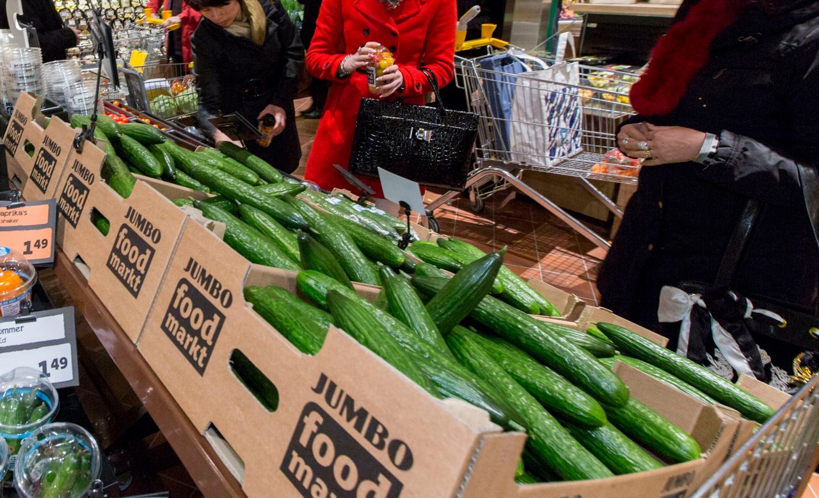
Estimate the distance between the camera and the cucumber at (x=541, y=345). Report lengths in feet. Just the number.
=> 3.4
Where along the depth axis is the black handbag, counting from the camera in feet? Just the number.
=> 6.7
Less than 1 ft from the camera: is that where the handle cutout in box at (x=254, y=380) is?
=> no
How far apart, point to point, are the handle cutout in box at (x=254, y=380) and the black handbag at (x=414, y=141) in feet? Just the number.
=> 3.8
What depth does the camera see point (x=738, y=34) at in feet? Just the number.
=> 4.7
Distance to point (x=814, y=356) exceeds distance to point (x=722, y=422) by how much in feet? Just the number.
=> 1.3
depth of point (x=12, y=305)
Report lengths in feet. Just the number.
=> 4.1
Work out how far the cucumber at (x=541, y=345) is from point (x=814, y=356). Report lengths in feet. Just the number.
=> 2.1
